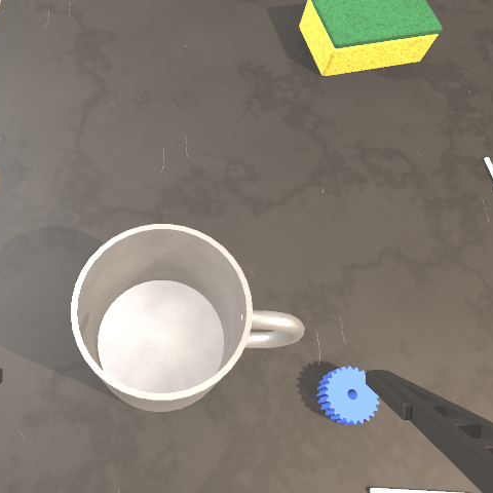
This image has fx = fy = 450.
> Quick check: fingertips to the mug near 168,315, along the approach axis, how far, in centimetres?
About 17.2 centimetres, forward only.
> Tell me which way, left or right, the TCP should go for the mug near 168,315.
Going by the photo, left.
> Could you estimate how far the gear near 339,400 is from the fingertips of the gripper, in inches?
I estimate 7.2 inches.
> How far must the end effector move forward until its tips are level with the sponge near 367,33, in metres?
0.261 metres in the pointing direction.
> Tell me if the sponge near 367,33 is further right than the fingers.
yes
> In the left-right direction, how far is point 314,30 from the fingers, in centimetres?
Roughly 11.5 centimetres to the right.
